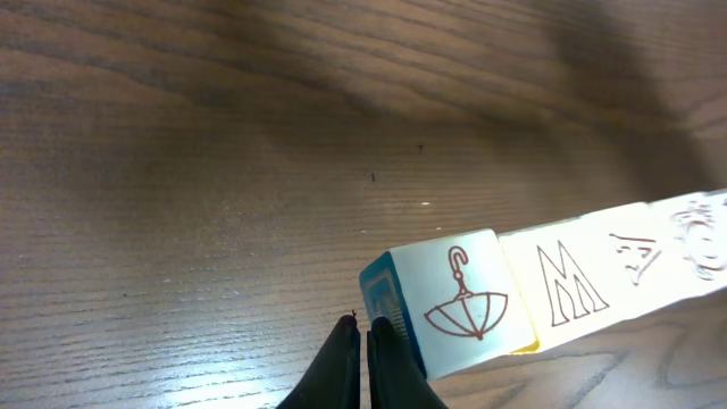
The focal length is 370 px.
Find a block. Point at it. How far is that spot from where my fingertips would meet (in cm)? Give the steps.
Where the fingertips would meet: at (363, 336), depth ≈ 9.5 cm
Block: at (437, 284), depth ≈ 9.0 cm
Forward = object depth − fingertip depth = 9.0 − 9.5 = -0.5 cm
Right of the fingertips ≈ 1.8 cm
Down from the fingertips ≈ -1.4 cm
Straight-line distance = √(forward² + right² + down²) = √((-0.5)² + 1.8² + (-1.4)²) = 2.3 cm
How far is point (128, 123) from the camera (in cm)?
16.8
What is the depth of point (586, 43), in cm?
30.0
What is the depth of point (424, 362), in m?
0.082
